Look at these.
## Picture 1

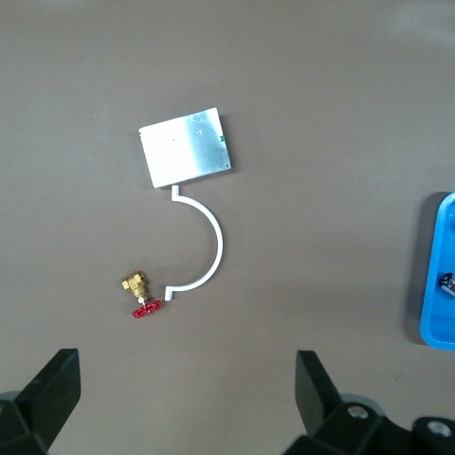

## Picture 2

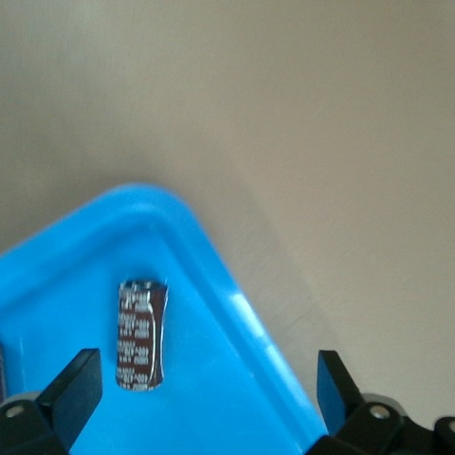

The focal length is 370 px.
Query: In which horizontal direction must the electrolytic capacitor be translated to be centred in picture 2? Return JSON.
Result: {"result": "right"}
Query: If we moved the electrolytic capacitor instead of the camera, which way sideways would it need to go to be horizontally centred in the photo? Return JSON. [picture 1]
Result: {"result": "left"}
